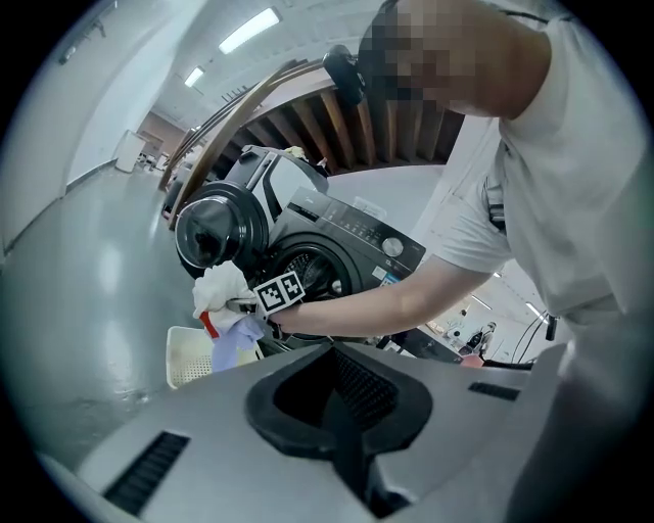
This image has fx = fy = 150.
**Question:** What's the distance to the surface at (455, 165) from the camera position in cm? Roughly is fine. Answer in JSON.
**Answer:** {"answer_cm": 135}

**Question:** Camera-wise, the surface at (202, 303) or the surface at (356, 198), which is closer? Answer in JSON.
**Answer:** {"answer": "surface at (202, 303)"}

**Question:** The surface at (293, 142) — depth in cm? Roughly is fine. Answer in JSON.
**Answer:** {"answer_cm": 150}

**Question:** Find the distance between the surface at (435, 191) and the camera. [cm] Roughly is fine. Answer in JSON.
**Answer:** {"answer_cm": 173}

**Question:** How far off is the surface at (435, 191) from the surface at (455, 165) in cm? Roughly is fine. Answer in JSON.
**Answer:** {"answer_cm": 43}

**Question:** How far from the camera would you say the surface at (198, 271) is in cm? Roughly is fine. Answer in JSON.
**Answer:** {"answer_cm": 59}

